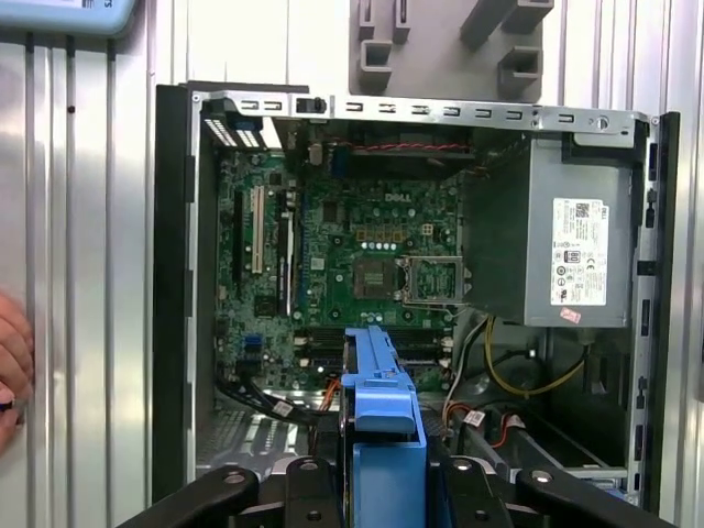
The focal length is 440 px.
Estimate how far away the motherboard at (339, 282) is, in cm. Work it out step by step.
Physical size ~ 19.9 cm
Edge pixels: (337, 374), (342, 179)
Size in pixels = sqrt((342 - 337)**2 + (374 - 179)**2) = 195 px
Distance from the camera = focal length * physical size / size in pixels = 440 * 19.9 / 195 = 44.9 cm
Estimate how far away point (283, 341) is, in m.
0.445
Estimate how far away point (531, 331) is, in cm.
47.3
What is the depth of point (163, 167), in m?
0.280
